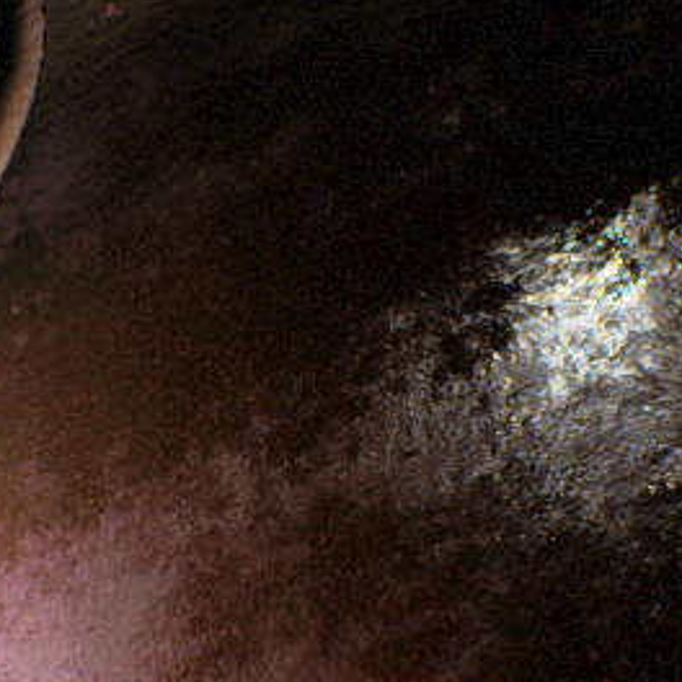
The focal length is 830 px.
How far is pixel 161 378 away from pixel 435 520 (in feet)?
6.35

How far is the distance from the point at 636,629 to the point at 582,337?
1.40 meters

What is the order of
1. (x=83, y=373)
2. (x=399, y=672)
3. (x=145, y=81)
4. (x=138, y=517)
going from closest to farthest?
(x=399, y=672), (x=138, y=517), (x=83, y=373), (x=145, y=81)

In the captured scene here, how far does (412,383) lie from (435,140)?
157 centimetres

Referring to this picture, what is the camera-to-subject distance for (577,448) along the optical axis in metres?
3.89

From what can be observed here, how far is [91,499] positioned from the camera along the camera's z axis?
15.3 feet

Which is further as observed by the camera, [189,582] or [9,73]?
[9,73]

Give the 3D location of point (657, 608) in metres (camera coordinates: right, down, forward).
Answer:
(1.29, 1.12, 3.44)

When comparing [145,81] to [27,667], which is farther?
[145,81]

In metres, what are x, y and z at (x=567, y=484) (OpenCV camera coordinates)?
(1.01, 0.67, 3.82)

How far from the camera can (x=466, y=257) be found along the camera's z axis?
4.60 metres

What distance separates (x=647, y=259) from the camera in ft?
13.9

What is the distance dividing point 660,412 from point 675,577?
2.46ft

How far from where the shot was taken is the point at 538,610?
3.58 meters

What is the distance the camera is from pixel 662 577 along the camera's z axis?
350 cm

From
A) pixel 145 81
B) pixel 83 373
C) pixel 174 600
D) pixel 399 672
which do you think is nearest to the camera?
pixel 399 672

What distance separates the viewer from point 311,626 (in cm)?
387

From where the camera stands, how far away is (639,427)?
384 centimetres

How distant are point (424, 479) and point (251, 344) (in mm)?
1367

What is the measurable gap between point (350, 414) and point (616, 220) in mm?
1640

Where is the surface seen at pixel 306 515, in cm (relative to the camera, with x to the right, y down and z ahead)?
(-19, 91, 416)

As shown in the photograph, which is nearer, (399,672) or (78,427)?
(399,672)

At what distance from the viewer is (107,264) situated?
5563 mm
